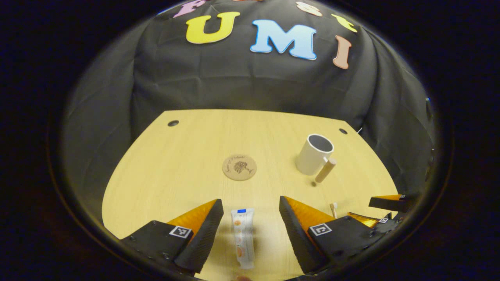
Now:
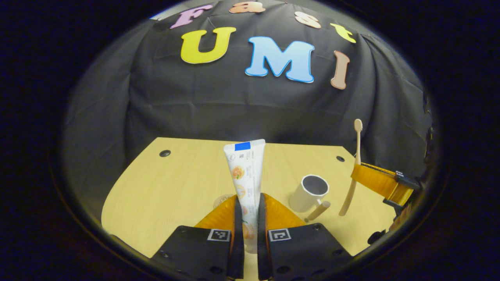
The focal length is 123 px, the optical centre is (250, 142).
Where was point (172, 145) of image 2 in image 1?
[180, 116]
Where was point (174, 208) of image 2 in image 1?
[183, 168]
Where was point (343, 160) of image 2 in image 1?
[345, 132]
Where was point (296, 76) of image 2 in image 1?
[300, 53]
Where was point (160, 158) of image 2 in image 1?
[169, 128]
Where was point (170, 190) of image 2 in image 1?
[180, 153]
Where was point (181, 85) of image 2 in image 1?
[187, 62]
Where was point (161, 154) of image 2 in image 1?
[169, 124]
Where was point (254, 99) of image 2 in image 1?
[259, 73]
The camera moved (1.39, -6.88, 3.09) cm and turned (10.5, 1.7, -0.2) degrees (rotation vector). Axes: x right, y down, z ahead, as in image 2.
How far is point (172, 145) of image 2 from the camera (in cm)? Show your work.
Same point in image 1: (180, 116)
Lens distortion: too large to triangulate
Estimated depth ≈ 55.8 cm
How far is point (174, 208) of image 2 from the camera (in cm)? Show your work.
Same point in image 1: (183, 168)
Lens distortion: too large to triangulate
Estimated depth ≈ 24.1 cm
